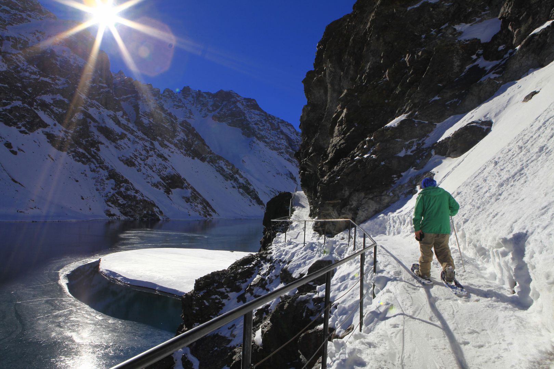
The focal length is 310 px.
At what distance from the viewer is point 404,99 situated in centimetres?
1584

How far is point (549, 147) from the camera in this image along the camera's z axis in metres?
6.32

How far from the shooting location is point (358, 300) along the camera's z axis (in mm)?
5059

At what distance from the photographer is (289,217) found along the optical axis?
25.1 m

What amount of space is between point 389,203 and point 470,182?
16.8 feet

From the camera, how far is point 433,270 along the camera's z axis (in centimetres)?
566

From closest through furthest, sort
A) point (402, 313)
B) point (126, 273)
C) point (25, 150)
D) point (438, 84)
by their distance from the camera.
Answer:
point (402, 313)
point (438, 84)
point (126, 273)
point (25, 150)

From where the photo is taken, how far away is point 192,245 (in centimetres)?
3788

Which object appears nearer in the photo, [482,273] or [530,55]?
[482,273]

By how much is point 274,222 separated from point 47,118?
8343 centimetres

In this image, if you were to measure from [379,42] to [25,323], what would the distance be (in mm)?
23167

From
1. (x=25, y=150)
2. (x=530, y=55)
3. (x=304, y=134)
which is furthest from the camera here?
(x=25, y=150)

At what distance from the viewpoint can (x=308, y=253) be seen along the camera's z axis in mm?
10711

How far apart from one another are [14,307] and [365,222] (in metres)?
17.9

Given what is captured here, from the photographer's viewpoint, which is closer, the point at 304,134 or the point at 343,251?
the point at 343,251

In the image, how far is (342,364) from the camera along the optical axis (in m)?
3.38

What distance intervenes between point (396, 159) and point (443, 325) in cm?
1122

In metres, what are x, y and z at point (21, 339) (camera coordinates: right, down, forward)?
(-10.62, 6.44, 12.96)

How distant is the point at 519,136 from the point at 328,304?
7873 mm

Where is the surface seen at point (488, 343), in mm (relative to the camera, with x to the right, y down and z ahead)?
(2182, 1646, 3213)

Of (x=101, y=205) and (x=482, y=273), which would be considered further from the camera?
(x=101, y=205)

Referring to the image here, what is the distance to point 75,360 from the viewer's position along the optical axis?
1191cm

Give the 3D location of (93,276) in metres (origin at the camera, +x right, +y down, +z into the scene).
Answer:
(-13.19, 6.65, 22.39)
